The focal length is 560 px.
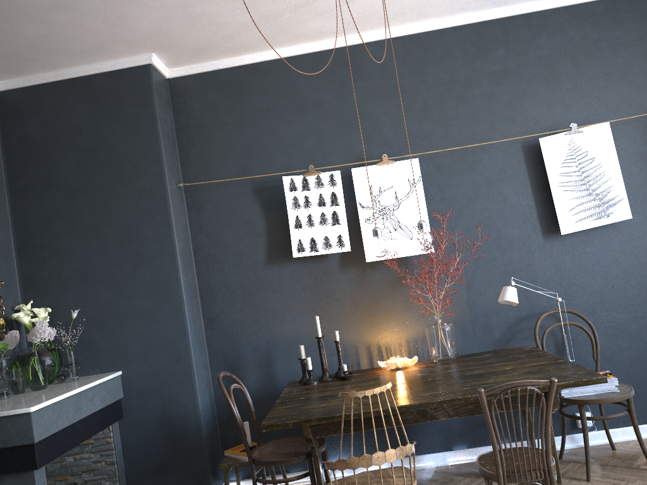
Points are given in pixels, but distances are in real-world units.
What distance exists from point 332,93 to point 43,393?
262 centimetres

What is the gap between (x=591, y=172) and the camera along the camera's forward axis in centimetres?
369

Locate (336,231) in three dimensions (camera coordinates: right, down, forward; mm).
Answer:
(88, -135, 3794)

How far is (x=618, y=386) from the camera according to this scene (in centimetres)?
334

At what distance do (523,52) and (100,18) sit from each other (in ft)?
8.92

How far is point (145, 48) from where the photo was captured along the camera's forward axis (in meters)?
3.60

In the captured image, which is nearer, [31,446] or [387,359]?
[31,446]

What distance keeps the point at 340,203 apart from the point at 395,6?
51.3 inches

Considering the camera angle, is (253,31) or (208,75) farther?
(208,75)

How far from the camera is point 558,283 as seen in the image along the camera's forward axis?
3.77 meters

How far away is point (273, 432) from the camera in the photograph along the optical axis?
387cm

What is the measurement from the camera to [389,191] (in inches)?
149

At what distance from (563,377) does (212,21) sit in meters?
2.78

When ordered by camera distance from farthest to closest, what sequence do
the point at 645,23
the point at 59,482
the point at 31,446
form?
1. the point at 645,23
2. the point at 59,482
3. the point at 31,446

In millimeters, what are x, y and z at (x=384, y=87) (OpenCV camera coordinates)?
(425, -1144, 3908)

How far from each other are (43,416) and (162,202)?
1.49 m

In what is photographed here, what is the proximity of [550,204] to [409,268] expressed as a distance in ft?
3.43

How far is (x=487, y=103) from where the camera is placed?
3.85m

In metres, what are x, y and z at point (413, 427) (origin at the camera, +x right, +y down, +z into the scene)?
(0.61, 1.19, 3.80)

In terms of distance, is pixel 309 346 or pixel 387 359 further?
pixel 309 346

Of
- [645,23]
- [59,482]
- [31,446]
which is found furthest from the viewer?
[645,23]

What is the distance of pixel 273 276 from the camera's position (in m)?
3.91

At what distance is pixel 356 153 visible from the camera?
12.8 ft
